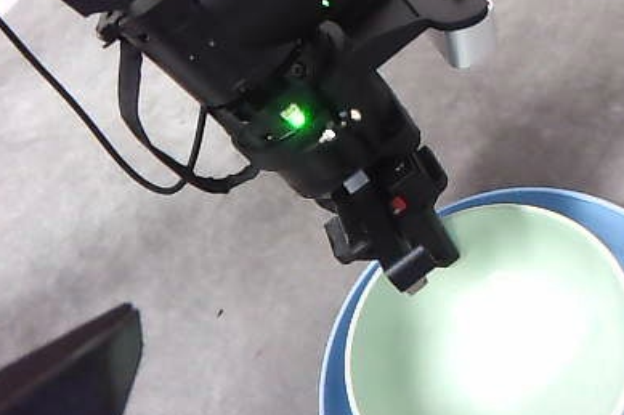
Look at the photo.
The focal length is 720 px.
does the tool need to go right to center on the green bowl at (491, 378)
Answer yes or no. Yes.
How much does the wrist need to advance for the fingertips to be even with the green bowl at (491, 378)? ~19.3 cm.
